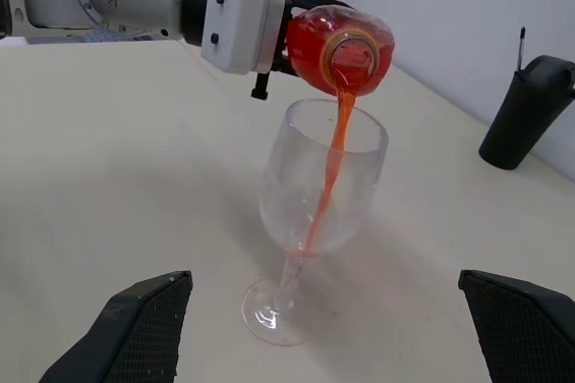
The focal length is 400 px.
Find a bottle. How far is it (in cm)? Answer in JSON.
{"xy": [341, 48], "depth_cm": 20.8}
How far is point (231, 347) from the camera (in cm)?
30.2
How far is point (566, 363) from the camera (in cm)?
6.6
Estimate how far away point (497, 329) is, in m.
0.087
